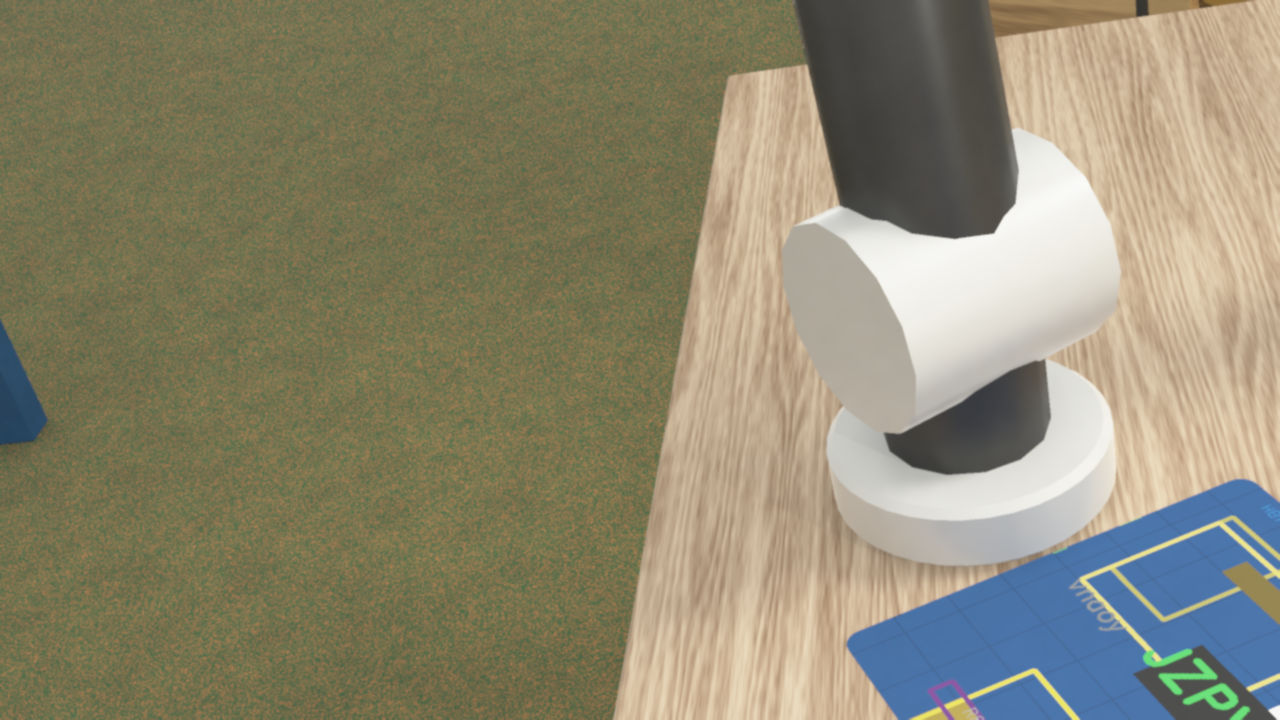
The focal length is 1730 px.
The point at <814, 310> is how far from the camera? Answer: I'd estimate 80.3 cm.
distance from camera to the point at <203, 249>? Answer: It's about 276.6 cm away.
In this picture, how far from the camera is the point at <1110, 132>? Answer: 113.4 cm or so.
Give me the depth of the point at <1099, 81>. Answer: That's 119.9 cm.
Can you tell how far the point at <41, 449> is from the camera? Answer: Maybe 234.3 cm.
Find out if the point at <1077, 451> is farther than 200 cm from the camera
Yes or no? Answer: no
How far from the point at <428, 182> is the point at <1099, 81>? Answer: ~173.7 cm
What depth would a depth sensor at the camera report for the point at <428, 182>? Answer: I'd say 280.3 cm.
